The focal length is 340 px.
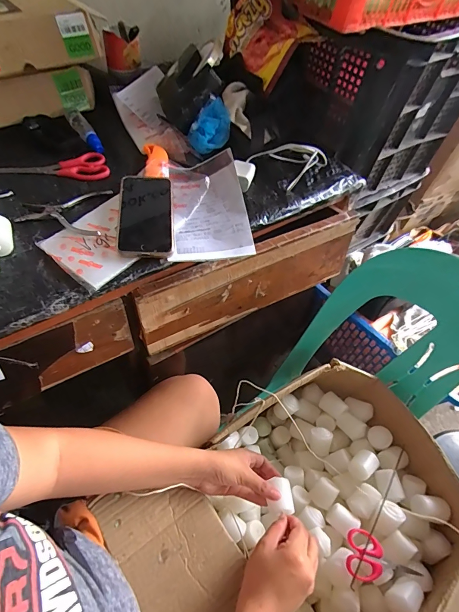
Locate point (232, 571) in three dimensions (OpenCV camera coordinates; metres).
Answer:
(0.004, 0.338, 0.408)

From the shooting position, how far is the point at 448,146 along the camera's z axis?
134.0 centimetres

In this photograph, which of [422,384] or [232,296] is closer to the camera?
[232,296]

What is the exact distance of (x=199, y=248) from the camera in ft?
1.589

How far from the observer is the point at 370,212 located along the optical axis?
863 mm

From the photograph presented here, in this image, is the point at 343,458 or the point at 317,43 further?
the point at 317,43

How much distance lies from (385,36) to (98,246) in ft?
1.861

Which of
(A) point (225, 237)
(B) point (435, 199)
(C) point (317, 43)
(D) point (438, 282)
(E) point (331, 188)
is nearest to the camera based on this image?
(A) point (225, 237)

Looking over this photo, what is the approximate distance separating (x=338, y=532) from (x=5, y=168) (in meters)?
0.799

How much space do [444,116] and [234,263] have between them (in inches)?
24.50

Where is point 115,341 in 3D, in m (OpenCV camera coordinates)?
(-0.175, 0.056, 0.497)

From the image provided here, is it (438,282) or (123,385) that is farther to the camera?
(123,385)

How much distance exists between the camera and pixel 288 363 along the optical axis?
71.9 centimetres

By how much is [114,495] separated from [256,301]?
1.251 ft

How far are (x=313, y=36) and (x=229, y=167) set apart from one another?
1.066 ft

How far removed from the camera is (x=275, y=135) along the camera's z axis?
2.192 feet

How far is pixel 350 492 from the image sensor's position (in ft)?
1.859

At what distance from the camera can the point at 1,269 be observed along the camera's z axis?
413mm

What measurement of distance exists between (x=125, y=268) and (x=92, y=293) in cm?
5.6

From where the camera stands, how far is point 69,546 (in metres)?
0.358

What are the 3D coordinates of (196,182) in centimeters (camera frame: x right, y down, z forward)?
(-5.7, -19.6, 55.9)

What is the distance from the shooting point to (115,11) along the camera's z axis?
2.492ft

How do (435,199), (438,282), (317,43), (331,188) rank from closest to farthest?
(438,282) → (331,188) → (317,43) → (435,199)
